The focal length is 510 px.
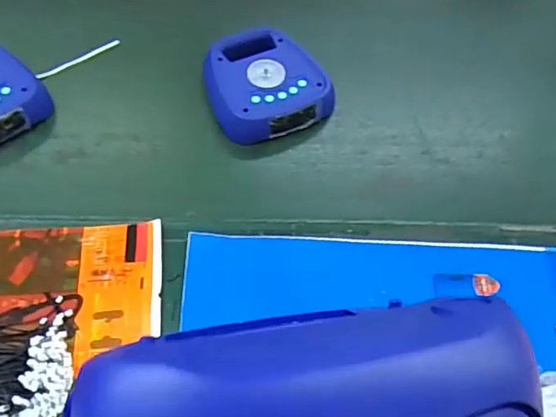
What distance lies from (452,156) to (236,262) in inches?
12.67

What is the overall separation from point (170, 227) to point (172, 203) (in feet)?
0.107

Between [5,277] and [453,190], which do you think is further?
[453,190]

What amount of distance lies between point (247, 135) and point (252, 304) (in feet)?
0.727

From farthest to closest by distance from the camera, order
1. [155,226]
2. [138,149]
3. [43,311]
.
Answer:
[138,149]
[155,226]
[43,311]

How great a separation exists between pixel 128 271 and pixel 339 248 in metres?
0.243

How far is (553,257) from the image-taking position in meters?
0.612

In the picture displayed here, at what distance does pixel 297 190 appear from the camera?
0.622 m

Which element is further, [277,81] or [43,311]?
[277,81]

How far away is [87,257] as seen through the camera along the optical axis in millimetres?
569

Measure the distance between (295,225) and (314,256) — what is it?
43mm

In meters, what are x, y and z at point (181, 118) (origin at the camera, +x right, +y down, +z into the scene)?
(-0.131, -0.122, 0.689)

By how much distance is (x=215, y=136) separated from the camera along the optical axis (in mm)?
673

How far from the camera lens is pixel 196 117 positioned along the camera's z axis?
2.266 feet

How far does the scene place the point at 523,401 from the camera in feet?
0.584

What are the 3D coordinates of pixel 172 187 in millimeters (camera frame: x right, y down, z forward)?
(-128, -25, 619)

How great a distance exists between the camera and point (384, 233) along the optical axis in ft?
2.034

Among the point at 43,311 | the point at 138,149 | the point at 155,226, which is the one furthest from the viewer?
the point at 138,149

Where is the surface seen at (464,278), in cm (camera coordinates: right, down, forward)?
(21.1, 7.9, 59.5)

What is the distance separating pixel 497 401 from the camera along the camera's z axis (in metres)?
0.170

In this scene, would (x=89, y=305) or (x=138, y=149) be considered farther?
(x=138, y=149)

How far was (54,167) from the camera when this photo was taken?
632 millimetres

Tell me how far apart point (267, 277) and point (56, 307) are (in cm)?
23.0
